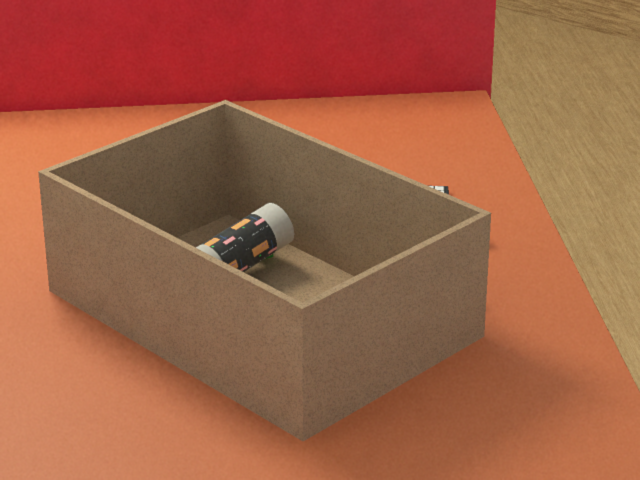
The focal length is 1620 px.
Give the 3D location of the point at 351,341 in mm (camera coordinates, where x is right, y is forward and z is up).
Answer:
(45, 2313, -145)

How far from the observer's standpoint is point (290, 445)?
2304mm

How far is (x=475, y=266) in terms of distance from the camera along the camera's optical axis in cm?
247.4

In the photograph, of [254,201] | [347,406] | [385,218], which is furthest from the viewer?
[254,201]

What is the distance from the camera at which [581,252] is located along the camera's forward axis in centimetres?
475.5

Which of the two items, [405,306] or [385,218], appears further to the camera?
[385,218]

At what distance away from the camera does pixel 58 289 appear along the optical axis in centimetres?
266.2

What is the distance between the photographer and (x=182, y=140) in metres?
2.771

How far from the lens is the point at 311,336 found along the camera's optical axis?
2.243m

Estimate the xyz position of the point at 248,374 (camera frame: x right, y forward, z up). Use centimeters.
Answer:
(-10.4, 235.3, -19.5)

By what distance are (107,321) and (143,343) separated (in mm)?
90

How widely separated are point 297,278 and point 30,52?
89.3cm

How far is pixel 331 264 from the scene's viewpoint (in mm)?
2755

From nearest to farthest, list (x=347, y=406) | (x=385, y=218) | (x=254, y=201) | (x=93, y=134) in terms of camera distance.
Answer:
1. (x=347, y=406)
2. (x=385, y=218)
3. (x=254, y=201)
4. (x=93, y=134)

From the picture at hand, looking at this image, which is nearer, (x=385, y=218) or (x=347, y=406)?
(x=347, y=406)

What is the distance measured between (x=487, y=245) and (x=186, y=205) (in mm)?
607

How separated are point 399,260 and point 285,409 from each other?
0.268m

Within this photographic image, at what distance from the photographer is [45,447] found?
2.300 metres

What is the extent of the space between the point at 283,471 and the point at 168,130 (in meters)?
0.732

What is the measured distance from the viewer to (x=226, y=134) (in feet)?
9.320

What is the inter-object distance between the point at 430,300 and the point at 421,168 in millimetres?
709

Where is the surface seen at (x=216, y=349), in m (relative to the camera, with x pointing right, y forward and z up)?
(-0.152, 2.390, -0.161)
